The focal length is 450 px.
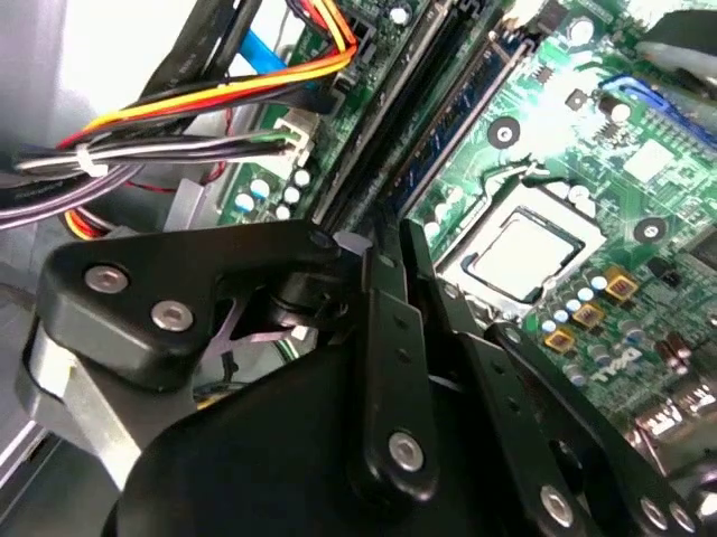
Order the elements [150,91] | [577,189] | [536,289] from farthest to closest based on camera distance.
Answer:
1. [536,289]
2. [577,189]
3. [150,91]

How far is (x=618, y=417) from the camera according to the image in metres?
0.239

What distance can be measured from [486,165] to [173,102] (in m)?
0.113

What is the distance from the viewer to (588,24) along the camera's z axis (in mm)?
142

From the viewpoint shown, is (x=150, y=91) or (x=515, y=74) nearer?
(x=150, y=91)

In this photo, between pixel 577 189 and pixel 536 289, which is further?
pixel 536 289

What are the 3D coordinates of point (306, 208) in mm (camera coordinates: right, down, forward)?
(-20, -23, 179)

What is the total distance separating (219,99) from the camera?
0.383 feet

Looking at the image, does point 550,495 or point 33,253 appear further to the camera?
point 33,253

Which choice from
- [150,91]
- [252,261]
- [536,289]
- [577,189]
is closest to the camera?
[252,261]

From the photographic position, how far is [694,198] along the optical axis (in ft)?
0.558

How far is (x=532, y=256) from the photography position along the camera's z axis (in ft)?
0.608

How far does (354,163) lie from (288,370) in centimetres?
10.4

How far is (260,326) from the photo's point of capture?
0.361 feet

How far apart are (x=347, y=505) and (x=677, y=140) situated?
0.172m

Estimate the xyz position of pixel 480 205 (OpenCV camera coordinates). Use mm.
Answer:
(50, -24, 179)

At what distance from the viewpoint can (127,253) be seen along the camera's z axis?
8.1cm

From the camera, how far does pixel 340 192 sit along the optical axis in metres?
0.171

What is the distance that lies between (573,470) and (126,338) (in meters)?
0.094

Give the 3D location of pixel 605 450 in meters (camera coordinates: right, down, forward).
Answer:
(0.052, 0.039, 0.092)

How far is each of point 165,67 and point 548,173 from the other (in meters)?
0.136

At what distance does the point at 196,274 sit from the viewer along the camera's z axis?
0.279ft

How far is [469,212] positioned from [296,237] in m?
0.093
